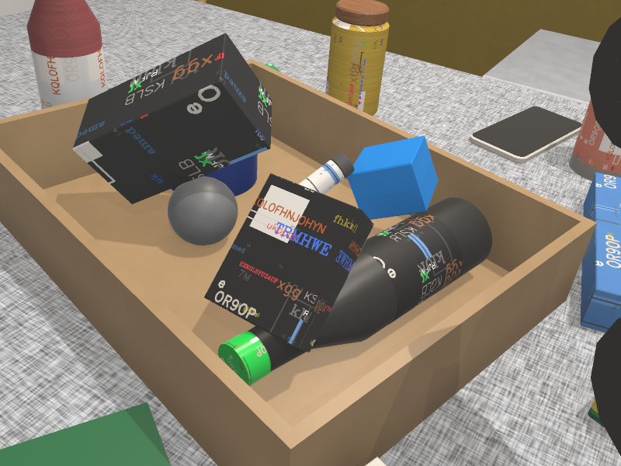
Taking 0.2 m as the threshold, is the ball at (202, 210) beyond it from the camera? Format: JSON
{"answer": true}
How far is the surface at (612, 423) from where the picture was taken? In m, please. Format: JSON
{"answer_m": 0.201}
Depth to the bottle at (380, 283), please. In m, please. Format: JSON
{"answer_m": 0.414}
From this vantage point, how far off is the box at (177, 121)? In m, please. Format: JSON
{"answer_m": 0.453}
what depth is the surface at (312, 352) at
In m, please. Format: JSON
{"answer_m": 0.431}
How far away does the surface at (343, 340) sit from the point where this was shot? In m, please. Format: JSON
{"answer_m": 0.410}
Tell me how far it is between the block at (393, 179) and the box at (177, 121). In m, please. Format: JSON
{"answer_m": 0.166}
